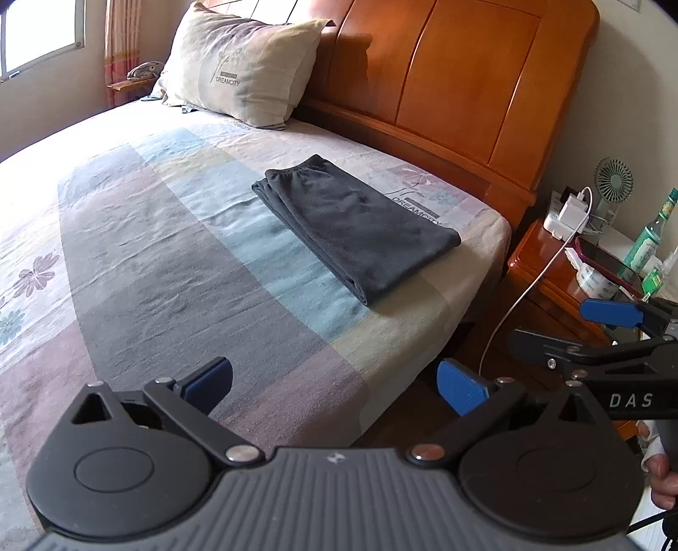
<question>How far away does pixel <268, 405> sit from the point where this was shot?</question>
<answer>Roughly 28.9 cm</answer>
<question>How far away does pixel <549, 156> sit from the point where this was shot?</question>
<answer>Roughly 49.0 cm</answer>
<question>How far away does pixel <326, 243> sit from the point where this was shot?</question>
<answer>Roughly 42.7 cm</answer>
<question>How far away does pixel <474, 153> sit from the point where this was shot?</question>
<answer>Roughly 60.4 cm</answer>
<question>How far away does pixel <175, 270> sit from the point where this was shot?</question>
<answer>Roughly 39.4 cm</answer>
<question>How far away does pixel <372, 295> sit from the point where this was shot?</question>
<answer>Roughly 38.6 cm</answer>
